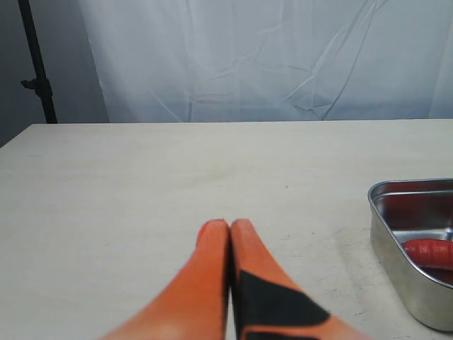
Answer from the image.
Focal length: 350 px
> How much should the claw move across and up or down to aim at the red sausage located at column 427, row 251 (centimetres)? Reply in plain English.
Move the gripper 19.7 cm right and 13.9 cm down.
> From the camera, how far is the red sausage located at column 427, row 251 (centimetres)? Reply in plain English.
It's 34.6 cm away.
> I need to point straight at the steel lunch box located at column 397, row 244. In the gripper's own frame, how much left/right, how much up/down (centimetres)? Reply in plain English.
In the gripper's frame, pointing the fingers straight at the steel lunch box located at column 397, row 244 calls for a shift of 14.2 cm right and 10.2 cm down.
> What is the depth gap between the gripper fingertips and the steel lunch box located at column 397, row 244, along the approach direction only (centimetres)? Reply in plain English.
Roughly 14.7 cm ahead of the tips.
